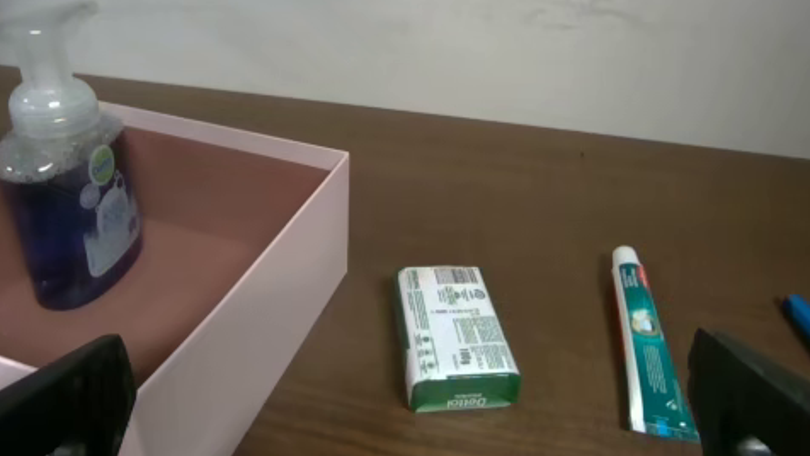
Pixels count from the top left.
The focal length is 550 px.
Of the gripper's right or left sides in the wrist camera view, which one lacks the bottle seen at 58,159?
Right
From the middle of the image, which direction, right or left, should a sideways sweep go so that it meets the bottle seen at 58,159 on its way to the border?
Left
